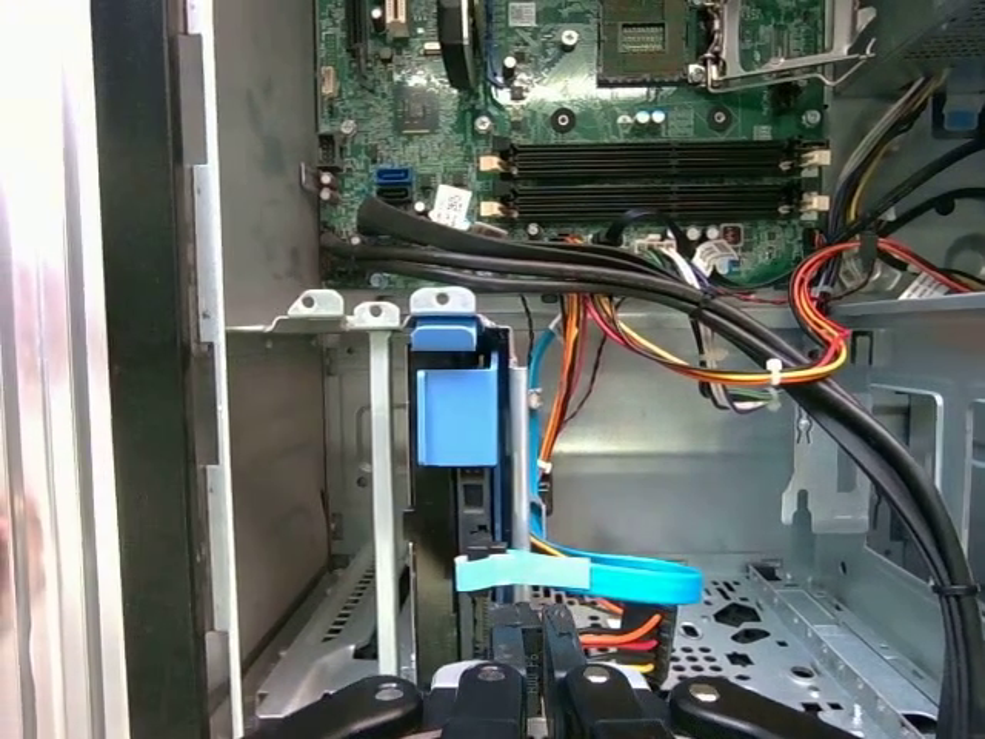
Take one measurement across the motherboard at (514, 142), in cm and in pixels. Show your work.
Actual span ≈ 23.6 cm
Edge pixels: (320, 142), (822, 142)
Apparent span = 822 − 320 = 502 px
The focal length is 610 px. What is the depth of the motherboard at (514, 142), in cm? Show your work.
Distance from the camera = focal length × actual span ÷ apparent span = 610 × 23.6 ÷ 502 = 28.7 cm
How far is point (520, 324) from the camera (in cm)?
31.1
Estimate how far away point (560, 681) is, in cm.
11.3
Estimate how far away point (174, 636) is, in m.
0.154
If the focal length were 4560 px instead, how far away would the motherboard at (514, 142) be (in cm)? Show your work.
Distance from the camera = focal length × actual span ÷ apparent span = 4560 × 23.6 ÷ 502 = 214.4 cm
